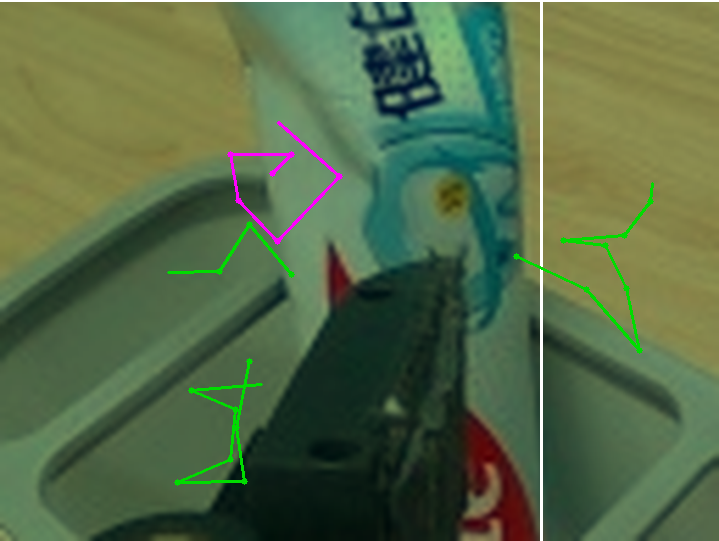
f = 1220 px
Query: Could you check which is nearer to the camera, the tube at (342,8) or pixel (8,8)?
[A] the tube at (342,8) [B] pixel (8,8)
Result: A
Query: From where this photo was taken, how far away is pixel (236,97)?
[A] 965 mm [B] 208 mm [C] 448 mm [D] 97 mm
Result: C
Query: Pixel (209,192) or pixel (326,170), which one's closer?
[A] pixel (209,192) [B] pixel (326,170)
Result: B
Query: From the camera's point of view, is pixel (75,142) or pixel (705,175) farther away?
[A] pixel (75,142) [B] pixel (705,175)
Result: A
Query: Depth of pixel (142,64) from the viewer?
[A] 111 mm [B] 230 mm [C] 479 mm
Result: C
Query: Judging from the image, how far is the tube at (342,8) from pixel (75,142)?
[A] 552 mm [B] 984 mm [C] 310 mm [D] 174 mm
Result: C
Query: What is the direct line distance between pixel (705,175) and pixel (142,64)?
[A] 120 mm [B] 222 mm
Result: B
